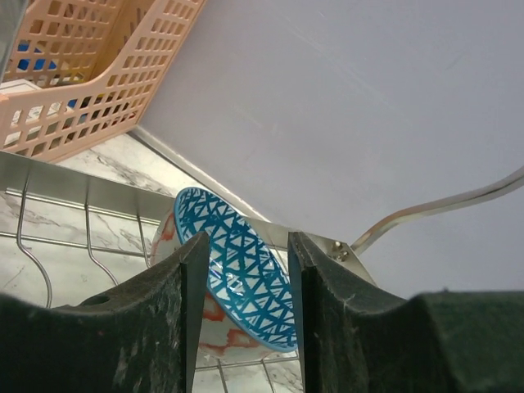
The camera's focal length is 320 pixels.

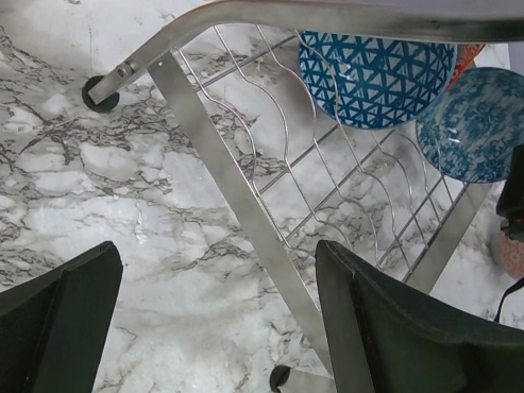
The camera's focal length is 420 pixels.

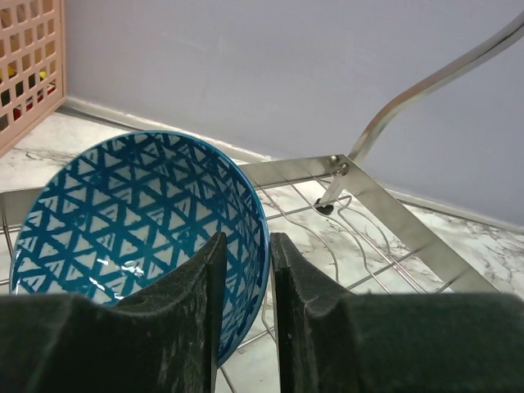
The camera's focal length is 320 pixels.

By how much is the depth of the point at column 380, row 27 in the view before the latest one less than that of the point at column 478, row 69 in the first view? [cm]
28.1
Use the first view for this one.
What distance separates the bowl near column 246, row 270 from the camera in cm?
24.4
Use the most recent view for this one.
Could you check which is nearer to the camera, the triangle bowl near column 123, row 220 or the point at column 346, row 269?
triangle bowl near column 123, row 220
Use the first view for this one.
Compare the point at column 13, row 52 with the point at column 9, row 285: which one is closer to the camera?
point at column 9, row 285
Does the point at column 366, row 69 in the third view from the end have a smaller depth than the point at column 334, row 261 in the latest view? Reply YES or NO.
NO
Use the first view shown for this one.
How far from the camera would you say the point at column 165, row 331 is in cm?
7.3
